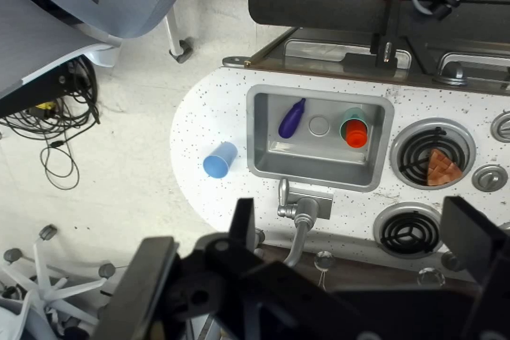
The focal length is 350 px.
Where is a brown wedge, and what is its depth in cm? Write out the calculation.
Position in the image: (442, 168)
Endpoints: (444, 186), (446, 154)
Apparent size = √((446 - 444)² + (186 - 154)²) = 32 px
Real size ≈ 5.6 cm
Depth = focal length × real size / apparent size = 350 × 5.6 / 32 = 61.2 cm
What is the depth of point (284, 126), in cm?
66.8
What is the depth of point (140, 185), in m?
1.673
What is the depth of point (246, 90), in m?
0.615
